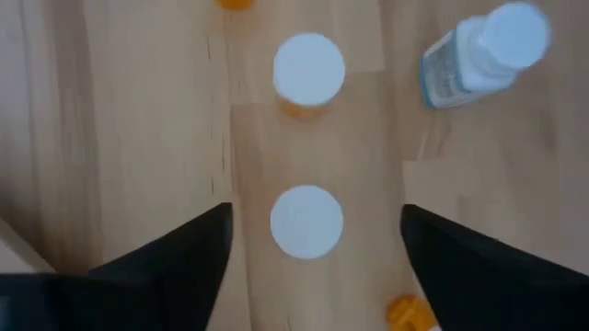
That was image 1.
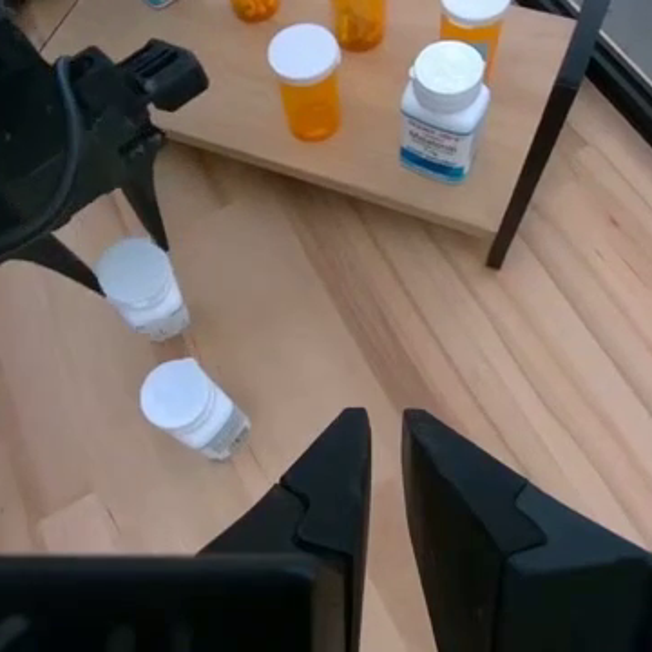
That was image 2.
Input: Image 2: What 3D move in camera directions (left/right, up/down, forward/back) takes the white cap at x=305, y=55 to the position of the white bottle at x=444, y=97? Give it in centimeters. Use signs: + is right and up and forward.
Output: 8.0, -4.1, -3.7
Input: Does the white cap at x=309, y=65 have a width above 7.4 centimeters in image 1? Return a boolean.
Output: False
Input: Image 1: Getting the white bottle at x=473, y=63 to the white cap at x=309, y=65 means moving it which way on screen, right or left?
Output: left
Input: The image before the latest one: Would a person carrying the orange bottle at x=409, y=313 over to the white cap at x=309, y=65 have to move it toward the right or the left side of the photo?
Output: left
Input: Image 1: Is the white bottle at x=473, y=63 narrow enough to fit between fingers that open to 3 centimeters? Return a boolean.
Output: False
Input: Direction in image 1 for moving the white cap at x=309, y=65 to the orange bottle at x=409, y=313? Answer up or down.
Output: down
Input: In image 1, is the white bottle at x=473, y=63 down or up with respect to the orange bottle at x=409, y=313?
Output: up
